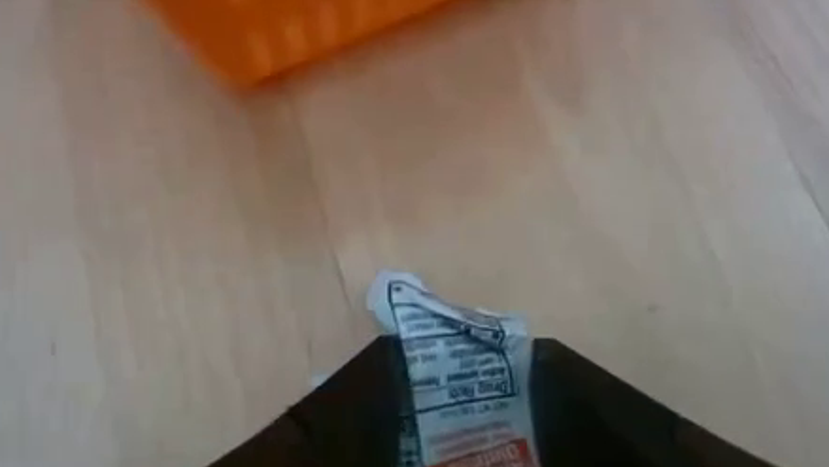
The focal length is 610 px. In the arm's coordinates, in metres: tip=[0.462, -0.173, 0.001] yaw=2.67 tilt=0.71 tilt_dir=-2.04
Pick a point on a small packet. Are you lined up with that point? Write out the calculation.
Small packet: at (454, 456)
Going straight down, the gripper lands at: (467, 370)
Error right in the image ≈ -0.003 m
Error up in the image ≈ -0.015 m
Image right, in the arm's axes = (cos(yaw), sin(yaw)) = (cos(2.67), sin(2.67)) = (-0.891, 0.454)
Image up, in the arm's axes = (-sin(yaw), cos(yaw)) = (-0.454, -0.891)
Move = error right · image right + error up · image up = -0.003 · (-0.891, 0.454) + (-0.015) · (-0.454, -0.891) = (0.009, 0.012) m
New position = tip + move = (0.462, -0.173) + (0.009, 0.012) = (0.471, -0.161) m
Distance to move = √(0.009² + 0.012²) = 0.015 m
Lined up (within 0.02 m)? 0.015 < 0.02, so yes
